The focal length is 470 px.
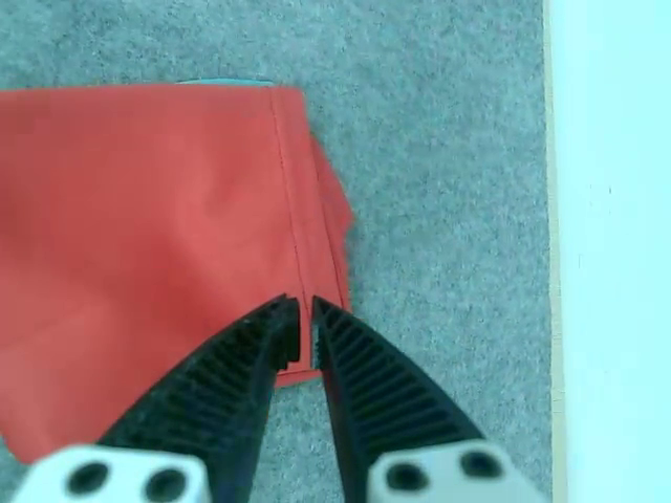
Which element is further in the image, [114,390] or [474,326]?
[474,326]

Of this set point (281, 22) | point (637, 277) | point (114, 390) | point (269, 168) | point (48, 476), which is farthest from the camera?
point (637, 277)

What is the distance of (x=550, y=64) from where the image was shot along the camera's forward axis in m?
0.36

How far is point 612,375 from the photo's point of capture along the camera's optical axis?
1.091ft

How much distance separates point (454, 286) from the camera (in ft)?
1.05

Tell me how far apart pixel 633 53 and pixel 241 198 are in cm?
27.2

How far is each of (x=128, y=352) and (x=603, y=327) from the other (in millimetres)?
308

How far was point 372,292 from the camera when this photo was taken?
293mm

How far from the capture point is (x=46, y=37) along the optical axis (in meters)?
0.22

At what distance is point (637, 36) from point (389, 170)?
0.602 ft

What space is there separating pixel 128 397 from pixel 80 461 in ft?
0.46

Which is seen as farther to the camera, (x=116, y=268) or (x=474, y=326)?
(x=474, y=326)

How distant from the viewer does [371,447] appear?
0.08m

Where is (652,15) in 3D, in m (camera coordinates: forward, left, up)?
(0.298, -0.203, 0.145)

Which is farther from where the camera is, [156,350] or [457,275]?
[457,275]

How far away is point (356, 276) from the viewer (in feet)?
0.95

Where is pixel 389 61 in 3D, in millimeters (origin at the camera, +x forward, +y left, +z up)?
(302, -37, 117)

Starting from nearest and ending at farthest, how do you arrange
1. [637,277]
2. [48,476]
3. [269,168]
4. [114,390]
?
[48,476] < [114,390] < [269,168] < [637,277]

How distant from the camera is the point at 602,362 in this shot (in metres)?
0.34

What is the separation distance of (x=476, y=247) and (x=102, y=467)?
0.948 ft

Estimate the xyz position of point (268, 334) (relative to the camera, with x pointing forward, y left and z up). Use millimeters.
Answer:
(115, 15, -22)

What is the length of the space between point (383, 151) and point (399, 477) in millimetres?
244

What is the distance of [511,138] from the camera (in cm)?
34.2
